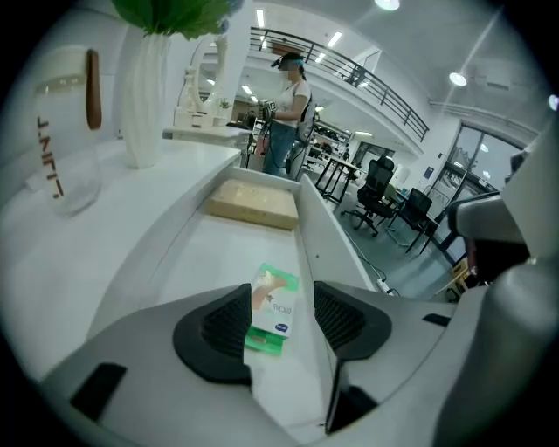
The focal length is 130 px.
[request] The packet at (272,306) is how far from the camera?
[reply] Around 6.7 in
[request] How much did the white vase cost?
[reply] I can't tell from the image.
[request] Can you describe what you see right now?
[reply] A gripper is reaching toward green-and-white packaging in an open white drawer, with a person and office furniture in the background.
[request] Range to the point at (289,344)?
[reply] Around 5.8 in
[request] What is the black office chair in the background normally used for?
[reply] It is normally used for sitting at a desk.
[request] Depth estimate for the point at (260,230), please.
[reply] Around 12.4 in
